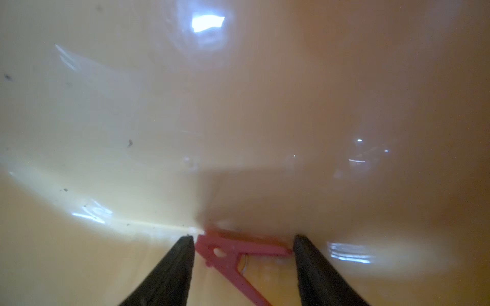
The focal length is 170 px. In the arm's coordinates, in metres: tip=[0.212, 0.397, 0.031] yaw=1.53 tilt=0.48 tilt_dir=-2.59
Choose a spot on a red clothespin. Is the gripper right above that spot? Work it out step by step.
Red clothespin: at (235, 247)
Where the gripper would land: (246, 241)
Error right in the picture ≈ -0.006 m
Error up in the picture ≈ -0.004 m
Picture right, in the arm's axes = (cos(yaw), sin(yaw)) = (cos(1.53), sin(1.53)) = (0.041, 0.999)
Picture up, in the arm's axes = (-sin(yaw), cos(yaw)) = (-0.999, 0.041)
Move = error right × picture right + error up × picture up = -0.006 × (0.041, 0.999) + (-0.004) × (-0.999, 0.041) = (0.004, -0.006) m
Target = tip + move = (0.212, 0.397) + (0.004, -0.006) = (0.216, 0.391) m
Length of the move = √(0.004² + (-0.006)²) = 0.007 m
Lined up (within 0.02 m)? 0.007 < 0.02, so yes
